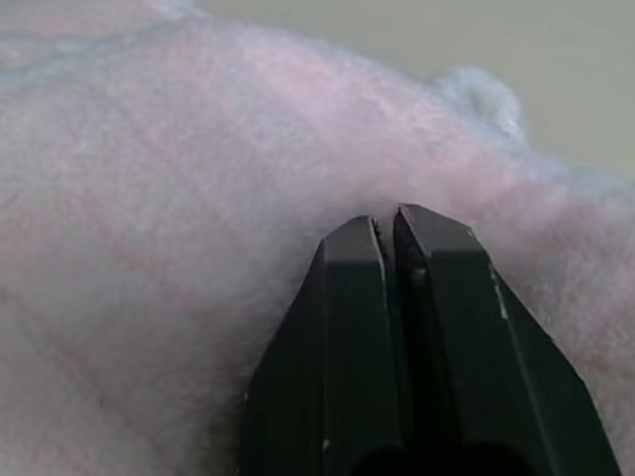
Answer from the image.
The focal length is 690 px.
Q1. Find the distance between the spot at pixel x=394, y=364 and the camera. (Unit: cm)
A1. Close to 6.6 centimeters.

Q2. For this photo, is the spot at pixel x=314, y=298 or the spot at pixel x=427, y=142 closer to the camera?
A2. The spot at pixel x=314, y=298 is nearer.

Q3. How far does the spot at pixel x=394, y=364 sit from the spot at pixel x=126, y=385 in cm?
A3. Around 3.0 centimeters.

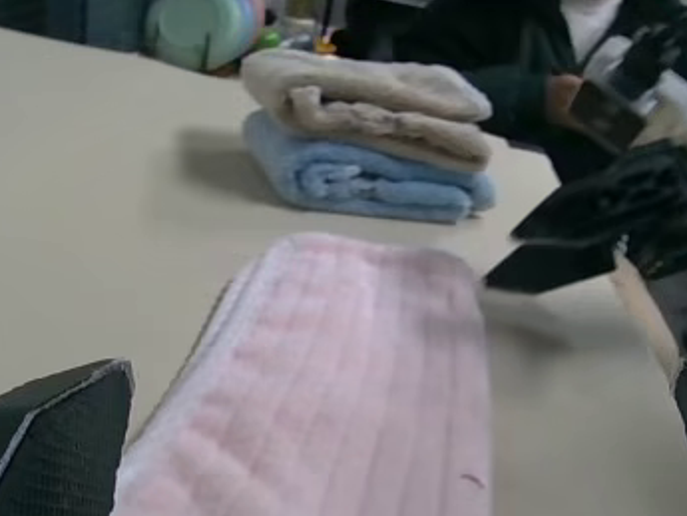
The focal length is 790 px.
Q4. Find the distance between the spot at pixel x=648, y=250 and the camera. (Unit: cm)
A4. Close to 39.0 centimeters.

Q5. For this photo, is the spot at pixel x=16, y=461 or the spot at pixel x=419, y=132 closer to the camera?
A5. The spot at pixel x=16, y=461 is nearer.

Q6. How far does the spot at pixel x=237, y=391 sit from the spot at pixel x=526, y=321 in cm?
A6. Around 18.4 centimeters.

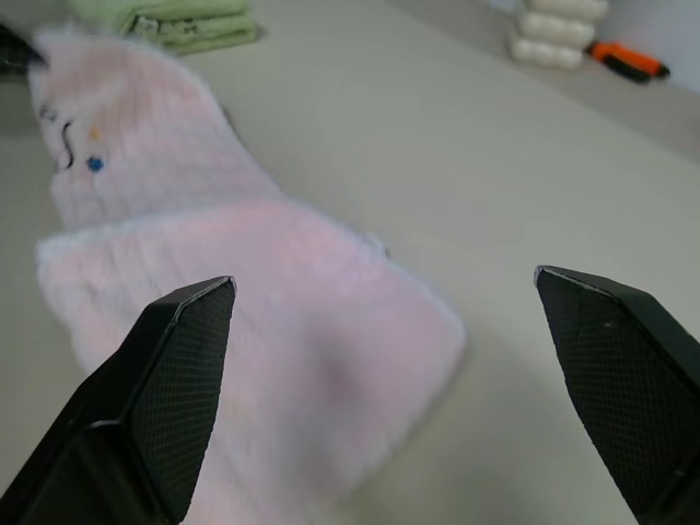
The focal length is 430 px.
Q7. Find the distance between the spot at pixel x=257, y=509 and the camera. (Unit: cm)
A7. Close to 15.5 centimeters.

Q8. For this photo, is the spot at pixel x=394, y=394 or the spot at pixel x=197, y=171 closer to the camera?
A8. The spot at pixel x=394, y=394 is nearer.

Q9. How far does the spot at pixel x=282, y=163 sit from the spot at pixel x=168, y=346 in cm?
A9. Around 25.9 centimeters.

